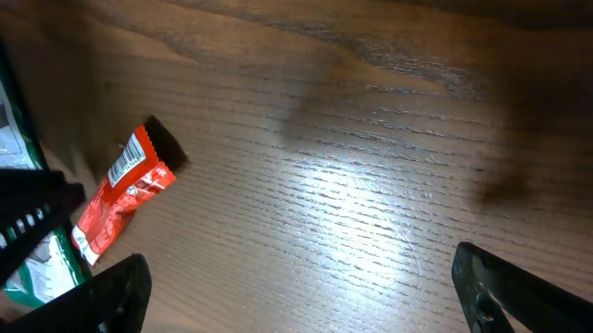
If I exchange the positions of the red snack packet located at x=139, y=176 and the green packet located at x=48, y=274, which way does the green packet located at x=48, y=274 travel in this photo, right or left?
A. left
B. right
B. right
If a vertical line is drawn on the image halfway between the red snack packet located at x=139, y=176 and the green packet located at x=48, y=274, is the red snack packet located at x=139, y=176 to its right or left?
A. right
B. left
A. right
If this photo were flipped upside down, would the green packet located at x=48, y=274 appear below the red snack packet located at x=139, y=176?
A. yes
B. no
B. no
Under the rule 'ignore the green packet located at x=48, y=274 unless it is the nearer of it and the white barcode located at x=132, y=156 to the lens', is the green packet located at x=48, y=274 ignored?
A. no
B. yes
B. yes
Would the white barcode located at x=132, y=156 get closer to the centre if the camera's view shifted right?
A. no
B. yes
A. no
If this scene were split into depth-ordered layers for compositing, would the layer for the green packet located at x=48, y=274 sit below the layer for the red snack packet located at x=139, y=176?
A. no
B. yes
B. yes
